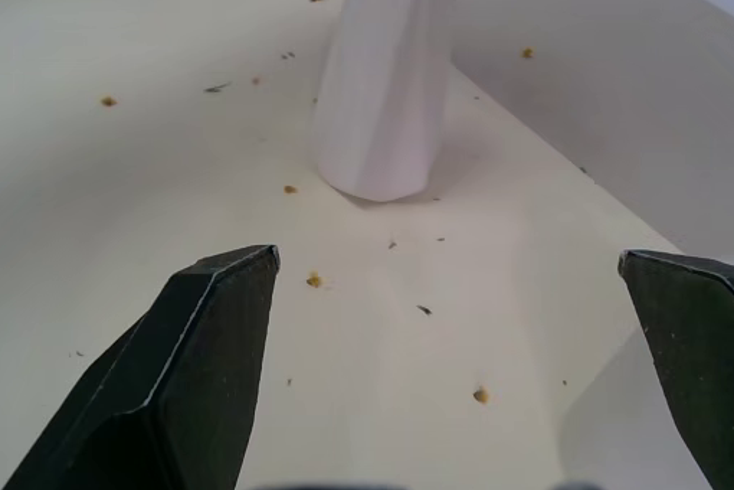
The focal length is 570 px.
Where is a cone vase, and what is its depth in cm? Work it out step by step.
Pixel: (386, 48)
Edge pixels: (333, 43), (449, 63)
Size in the image = sqrt((449 - 333)**2 + (63 - 43)**2) = 118 px
Real size ~ 6.0 cm
Distance = focal length * real size / size in the image = 570 * 6.0 / 118 = 29.0 cm
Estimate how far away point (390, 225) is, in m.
0.328
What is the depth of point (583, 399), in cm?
24.9
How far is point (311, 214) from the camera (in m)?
0.321
